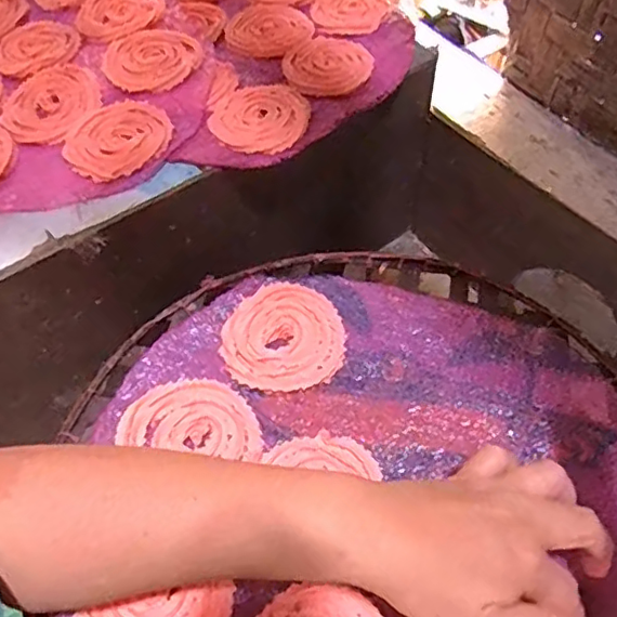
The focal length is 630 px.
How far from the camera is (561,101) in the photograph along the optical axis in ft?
2.434

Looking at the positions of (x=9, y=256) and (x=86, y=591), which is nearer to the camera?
(x=86, y=591)

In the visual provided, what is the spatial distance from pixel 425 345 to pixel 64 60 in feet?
1.370

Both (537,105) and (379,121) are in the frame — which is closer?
(379,121)

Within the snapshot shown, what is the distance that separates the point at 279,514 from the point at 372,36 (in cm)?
46.9

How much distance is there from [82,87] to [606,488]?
1.680 ft

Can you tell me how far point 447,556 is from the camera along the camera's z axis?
28.2 cm

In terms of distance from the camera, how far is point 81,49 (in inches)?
22.98

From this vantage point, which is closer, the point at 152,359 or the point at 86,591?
the point at 86,591

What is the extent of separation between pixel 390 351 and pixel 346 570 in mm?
188

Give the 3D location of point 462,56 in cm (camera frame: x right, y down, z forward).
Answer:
(19.4, -31.6, 79.0)

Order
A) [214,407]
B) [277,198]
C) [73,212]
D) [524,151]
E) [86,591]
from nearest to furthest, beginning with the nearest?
[86,591], [214,407], [73,212], [277,198], [524,151]

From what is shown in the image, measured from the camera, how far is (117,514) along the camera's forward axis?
0.273 m

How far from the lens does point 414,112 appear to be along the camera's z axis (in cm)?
59.5

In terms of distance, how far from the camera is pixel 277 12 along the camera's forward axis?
2.016 feet

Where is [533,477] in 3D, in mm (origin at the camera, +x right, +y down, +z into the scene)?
(116, 88, 325)

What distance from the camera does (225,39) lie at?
0.594m

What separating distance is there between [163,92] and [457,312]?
12.30 inches

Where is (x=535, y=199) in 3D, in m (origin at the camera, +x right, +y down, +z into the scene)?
(0.221, -0.106, 0.613)

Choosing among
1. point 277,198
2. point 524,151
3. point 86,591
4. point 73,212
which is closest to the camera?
point 86,591

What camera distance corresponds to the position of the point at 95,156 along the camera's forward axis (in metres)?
0.507

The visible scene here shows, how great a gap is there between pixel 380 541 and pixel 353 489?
1.09 inches

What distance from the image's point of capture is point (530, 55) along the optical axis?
74.6 cm
